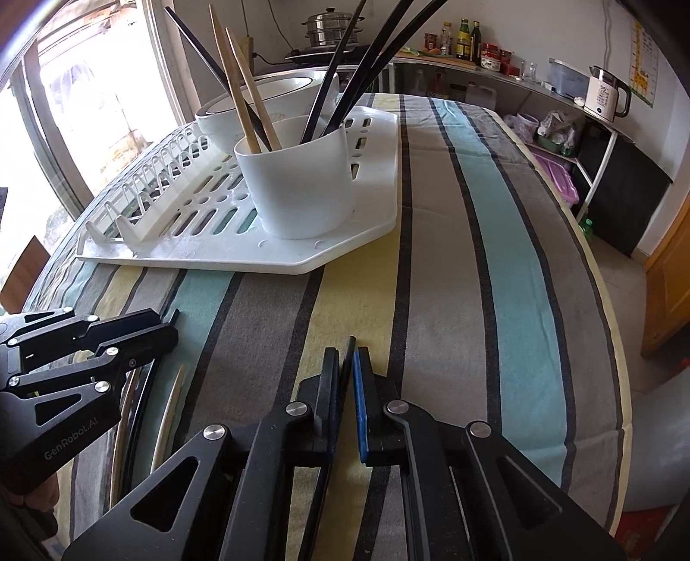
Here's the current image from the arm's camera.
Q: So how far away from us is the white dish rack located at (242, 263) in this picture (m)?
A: 0.148 meters.
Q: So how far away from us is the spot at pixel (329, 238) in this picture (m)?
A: 0.155 meters.
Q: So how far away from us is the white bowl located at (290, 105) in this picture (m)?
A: 0.180 meters.
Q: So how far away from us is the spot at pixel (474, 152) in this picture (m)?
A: 0.243 meters.
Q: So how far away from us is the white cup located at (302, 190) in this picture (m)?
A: 0.135 meters.
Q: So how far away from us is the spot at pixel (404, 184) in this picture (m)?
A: 0.210 meters.
